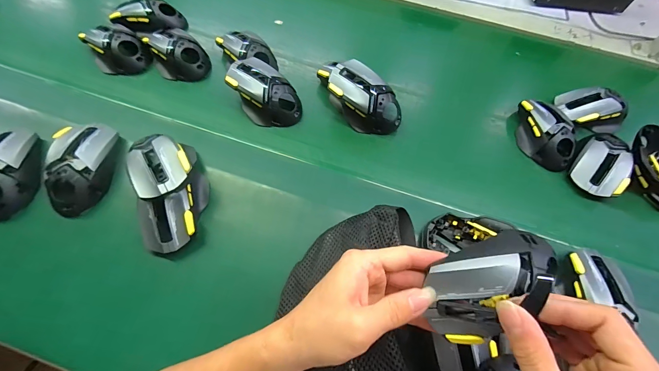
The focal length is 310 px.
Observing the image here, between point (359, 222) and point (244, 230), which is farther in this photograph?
point (244, 230)

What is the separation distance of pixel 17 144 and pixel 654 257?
826 millimetres

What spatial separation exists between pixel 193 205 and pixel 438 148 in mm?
342

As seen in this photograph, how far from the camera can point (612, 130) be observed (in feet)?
1.49

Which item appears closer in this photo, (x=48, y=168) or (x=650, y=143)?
(x=48, y=168)

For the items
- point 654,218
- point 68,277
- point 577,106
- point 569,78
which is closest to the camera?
point 68,277

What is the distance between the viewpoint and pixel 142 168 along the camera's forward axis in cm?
34.5

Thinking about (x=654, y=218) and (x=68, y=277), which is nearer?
(x=68, y=277)

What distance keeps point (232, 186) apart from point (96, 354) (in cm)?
21.9

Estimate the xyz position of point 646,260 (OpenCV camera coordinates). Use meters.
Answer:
(0.416, 0.099, 0.395)

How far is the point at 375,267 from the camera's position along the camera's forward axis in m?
0.23

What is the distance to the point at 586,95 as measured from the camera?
45.5 cm

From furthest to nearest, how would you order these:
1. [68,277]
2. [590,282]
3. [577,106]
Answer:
[577,106], [68,277], [590,282]

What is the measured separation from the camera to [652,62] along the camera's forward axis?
0.52 meters

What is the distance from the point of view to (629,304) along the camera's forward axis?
12.24 inches

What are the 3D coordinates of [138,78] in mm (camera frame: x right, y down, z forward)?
(-304, -170, 498)

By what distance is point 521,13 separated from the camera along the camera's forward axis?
0.58 metres

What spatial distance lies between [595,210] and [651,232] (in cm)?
7.5

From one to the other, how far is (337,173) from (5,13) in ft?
4.92

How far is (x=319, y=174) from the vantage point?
41.2 centimetres

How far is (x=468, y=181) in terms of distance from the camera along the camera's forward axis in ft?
1.37

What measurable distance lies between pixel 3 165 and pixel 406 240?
0.47 metres

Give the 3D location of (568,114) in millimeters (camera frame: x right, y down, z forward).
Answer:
(355, -106, 447)
